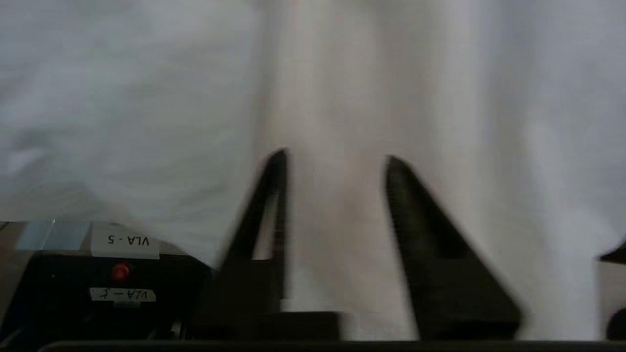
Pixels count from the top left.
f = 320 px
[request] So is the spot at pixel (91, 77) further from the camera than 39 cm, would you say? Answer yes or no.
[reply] No.
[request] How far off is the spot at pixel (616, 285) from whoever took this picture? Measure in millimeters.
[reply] About 320 mm.
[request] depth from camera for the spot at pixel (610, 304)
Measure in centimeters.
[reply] About 32.2 cm.
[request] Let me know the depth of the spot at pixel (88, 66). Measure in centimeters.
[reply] About 16.0 cm.
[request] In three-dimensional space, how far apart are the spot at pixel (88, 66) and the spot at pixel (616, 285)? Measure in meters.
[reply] About 0.492 m.
